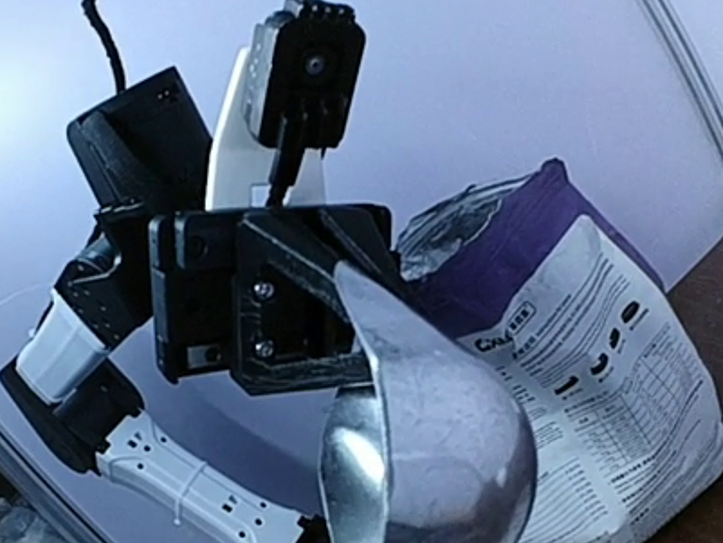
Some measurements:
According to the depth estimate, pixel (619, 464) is 396mm from the camera.
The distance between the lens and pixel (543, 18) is 716mm.
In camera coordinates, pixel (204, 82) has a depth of 620mm.
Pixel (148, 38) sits 599mm from the camera.
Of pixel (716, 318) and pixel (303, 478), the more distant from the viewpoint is pixel (303, 478).
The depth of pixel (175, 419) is 679mm.
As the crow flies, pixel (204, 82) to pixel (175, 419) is 385mm.
